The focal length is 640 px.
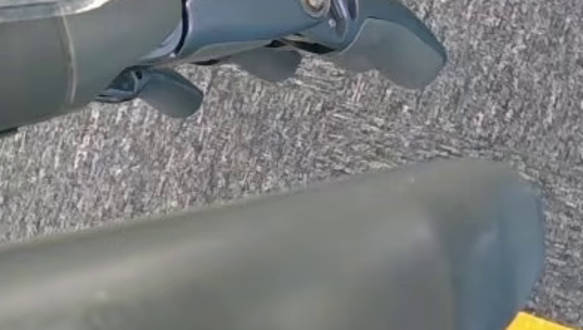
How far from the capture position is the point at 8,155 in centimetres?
75.6

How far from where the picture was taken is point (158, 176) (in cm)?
73.0

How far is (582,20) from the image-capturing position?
0.67 metres

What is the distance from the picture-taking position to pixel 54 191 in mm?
751

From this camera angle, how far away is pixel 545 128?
0.66m

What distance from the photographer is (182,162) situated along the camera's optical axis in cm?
72.6

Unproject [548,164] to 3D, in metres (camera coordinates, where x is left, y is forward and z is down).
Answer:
(-0.262, 0.660, 0.000)

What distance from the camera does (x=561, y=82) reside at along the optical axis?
66.7 centimetres

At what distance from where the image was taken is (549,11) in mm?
679

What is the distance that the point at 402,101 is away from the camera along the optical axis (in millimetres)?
691

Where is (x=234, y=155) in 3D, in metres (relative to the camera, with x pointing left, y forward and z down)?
(0.064, 0.716, -0.010)

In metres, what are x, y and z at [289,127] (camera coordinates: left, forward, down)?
(0.003, 0.709, -0.040)
